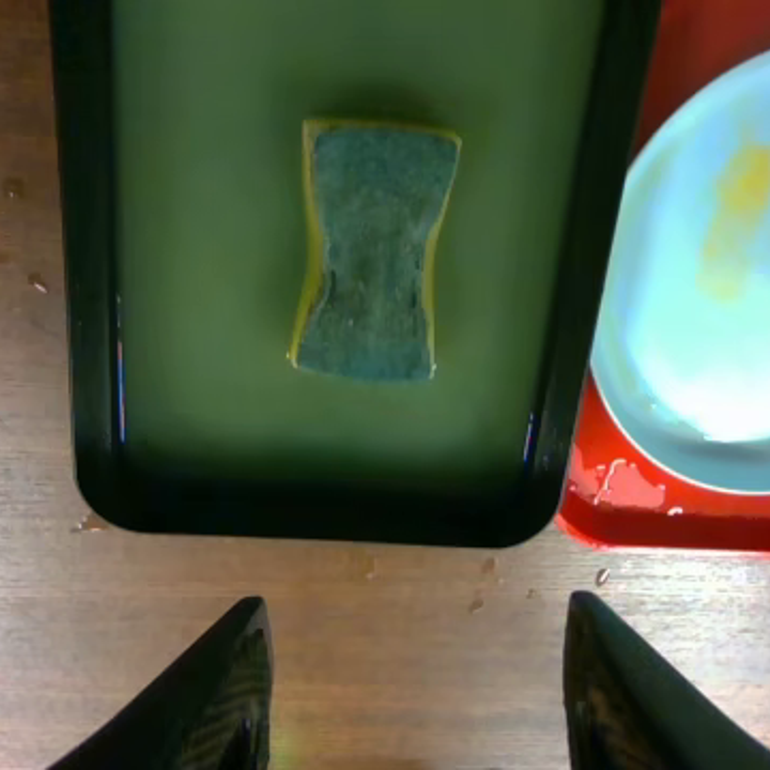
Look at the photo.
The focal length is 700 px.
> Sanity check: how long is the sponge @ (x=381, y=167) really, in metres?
It's about 0.092 m long.
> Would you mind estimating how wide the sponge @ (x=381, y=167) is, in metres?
roughly 0.046 m
